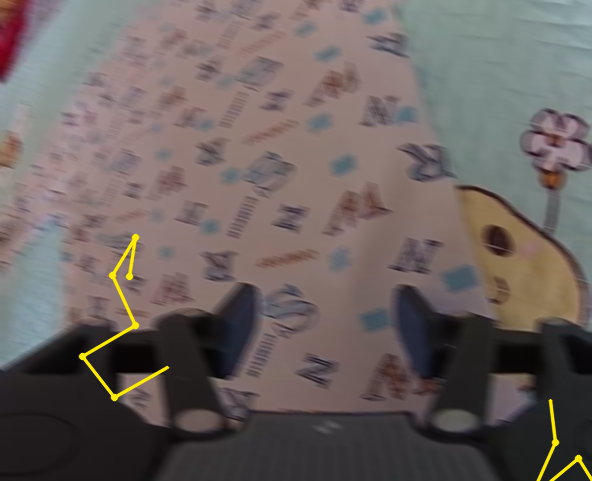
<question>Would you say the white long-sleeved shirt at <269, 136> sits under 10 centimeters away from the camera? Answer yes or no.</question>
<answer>No</answer>
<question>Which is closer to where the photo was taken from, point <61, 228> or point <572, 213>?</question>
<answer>Point <572, 213>.</answer>
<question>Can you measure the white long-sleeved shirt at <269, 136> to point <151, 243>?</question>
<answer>~11.7 centimeters</answer>
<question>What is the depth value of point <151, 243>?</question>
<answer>About 30.0 centimeters from the camera.</answer>
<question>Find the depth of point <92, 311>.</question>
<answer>Around 32.6 centimeters.</answer>
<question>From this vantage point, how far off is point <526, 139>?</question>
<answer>Roughly 16.7 centimeters.</answer>
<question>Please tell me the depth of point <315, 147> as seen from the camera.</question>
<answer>Around 23.4 centimeters.</answer>
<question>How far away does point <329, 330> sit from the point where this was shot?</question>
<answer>Around 20.2 centimeters.</answer>
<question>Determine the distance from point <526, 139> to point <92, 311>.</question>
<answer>~32.8 centimeters</answer>
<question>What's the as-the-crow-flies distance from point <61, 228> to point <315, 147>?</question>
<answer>Straight line: 31.3 centimeters.</answer>
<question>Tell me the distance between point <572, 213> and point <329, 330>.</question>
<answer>I get 12.0 centimeters.</answer>
